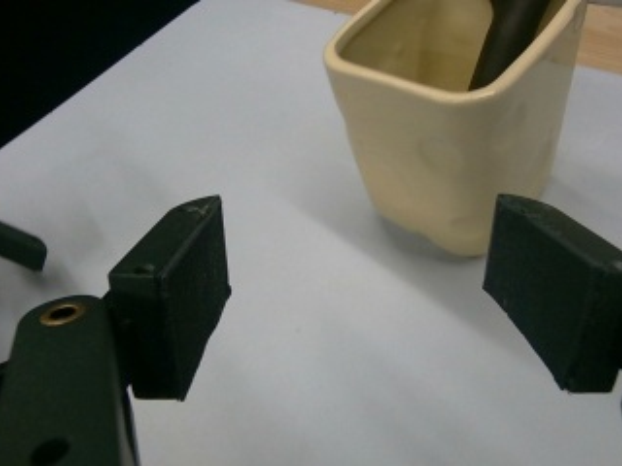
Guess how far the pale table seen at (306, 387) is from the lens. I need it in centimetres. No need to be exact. 21 centimetres.
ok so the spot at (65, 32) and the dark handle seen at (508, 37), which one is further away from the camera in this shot The spot at (65, 32).
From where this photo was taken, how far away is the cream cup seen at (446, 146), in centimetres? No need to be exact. 16 centimetres.
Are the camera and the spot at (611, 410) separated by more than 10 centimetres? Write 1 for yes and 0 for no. 1
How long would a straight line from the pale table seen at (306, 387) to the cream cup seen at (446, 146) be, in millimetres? 134 millimetres.
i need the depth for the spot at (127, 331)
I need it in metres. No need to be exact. 0.07 metres.
